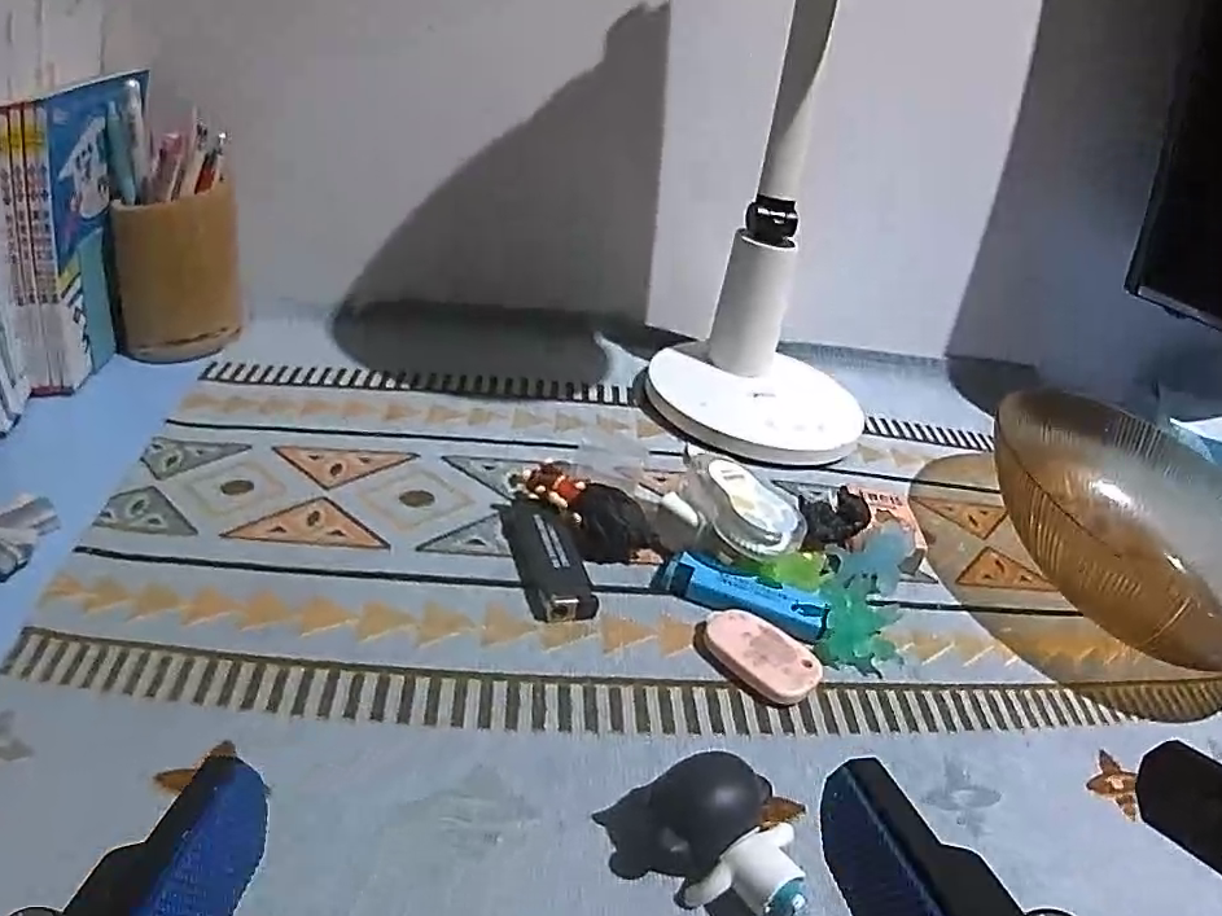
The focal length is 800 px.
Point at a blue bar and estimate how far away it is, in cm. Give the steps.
Pixel: (740, 588)
Edges: (664, 567), (824, 624)
Apparent size = sqrt((824 - 664)**2 + (624 - 567)**2) = 170 px
Real size ~ 8.2 cm
Distance = focal length * real size / apparent size = 800 * 8.2 / 170 = 38.6 cm
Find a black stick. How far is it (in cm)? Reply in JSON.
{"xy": [548, 562], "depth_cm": 37.0}
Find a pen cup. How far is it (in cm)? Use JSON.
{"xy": [178, 264], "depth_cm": 48.9}
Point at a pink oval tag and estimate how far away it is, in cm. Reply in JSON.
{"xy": [758, 653], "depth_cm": 33.5}
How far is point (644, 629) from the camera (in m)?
0.358
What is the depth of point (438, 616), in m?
0.351
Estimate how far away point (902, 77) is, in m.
0.476
